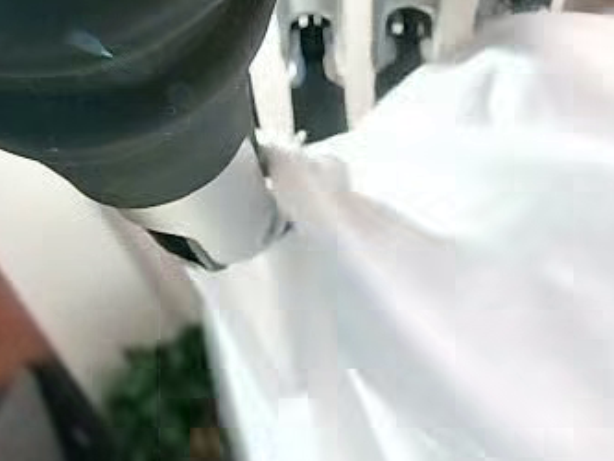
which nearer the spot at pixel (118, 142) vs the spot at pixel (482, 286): The spot at pixel (118, 142).
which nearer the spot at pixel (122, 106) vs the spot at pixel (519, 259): The spot at pixel (122, 106).
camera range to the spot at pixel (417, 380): 4.9 in.
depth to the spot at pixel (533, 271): 5.5 in.
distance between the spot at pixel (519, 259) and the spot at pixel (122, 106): 4.0 in.
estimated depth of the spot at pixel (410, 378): 4.9 in.
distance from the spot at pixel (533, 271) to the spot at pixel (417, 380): 1.6 in.
